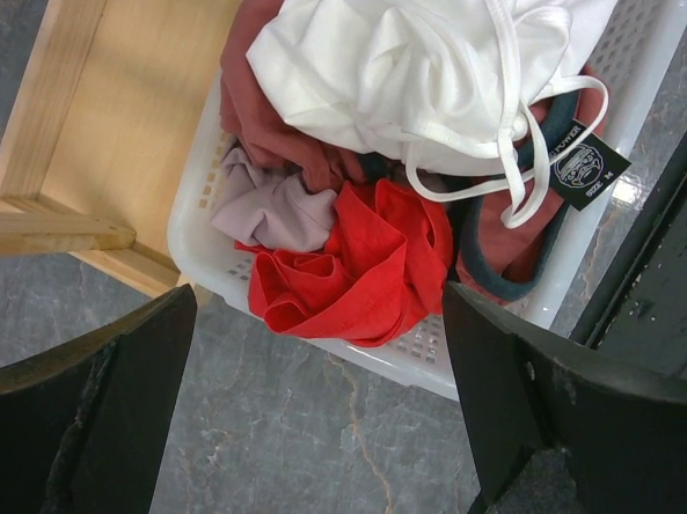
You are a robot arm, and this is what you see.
Sliding the fabric located at (360,293) over to the white garment located at (415,61) would move it in the image in this vertical direction: up.
The fabric located at (360,293) is offset from the white basket located at (631,57), in the camera's directions, by 17 centimetres to the left, 14 centimetres down and 0 centimetres forward.
The gripper lines up with the white garment located at (415,61) by moving to the right.
